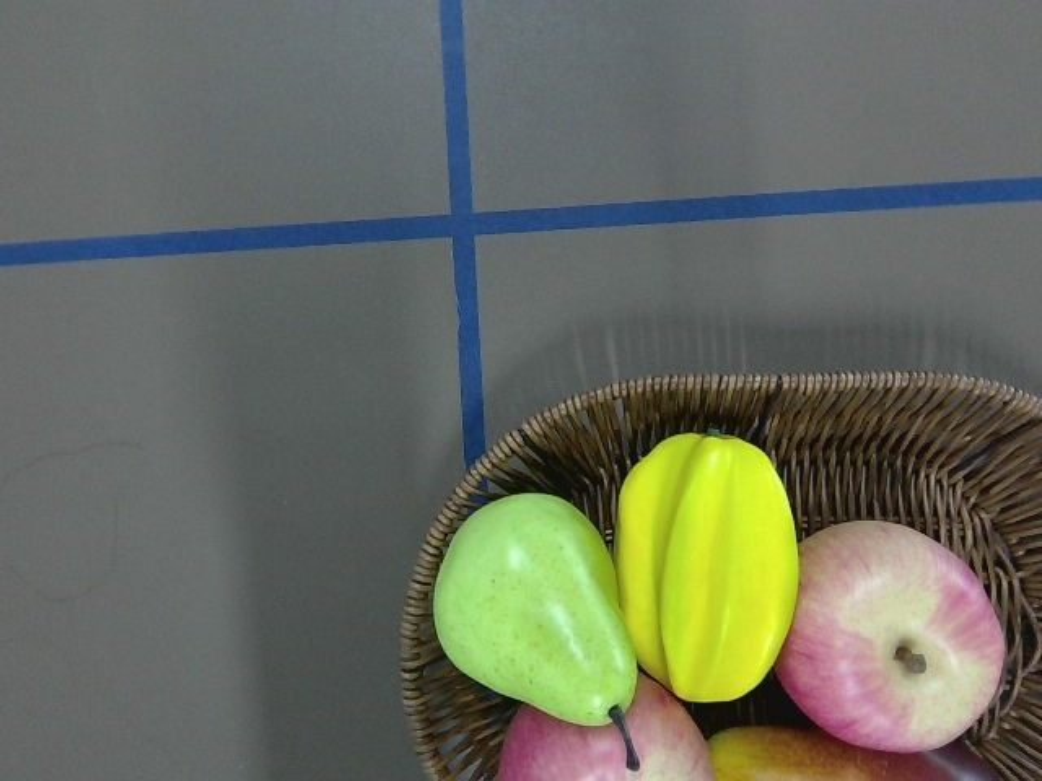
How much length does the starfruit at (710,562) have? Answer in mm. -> about 99 mm
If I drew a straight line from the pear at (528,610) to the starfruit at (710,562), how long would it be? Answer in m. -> about 0.069 m
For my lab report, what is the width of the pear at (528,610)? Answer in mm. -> about 68 mm
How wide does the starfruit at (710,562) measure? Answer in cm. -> about 6.7 cm
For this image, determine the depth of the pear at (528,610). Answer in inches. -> about 10.4 in
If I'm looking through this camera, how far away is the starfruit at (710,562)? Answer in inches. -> about 10.7 in
